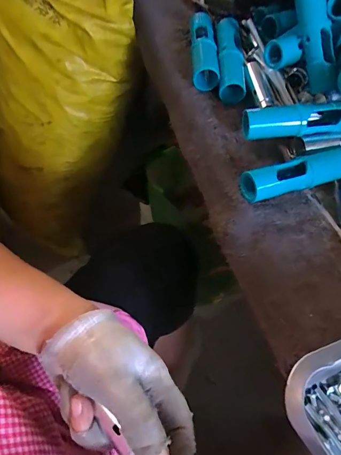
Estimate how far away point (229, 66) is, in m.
0.395
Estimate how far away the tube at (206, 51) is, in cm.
42.2
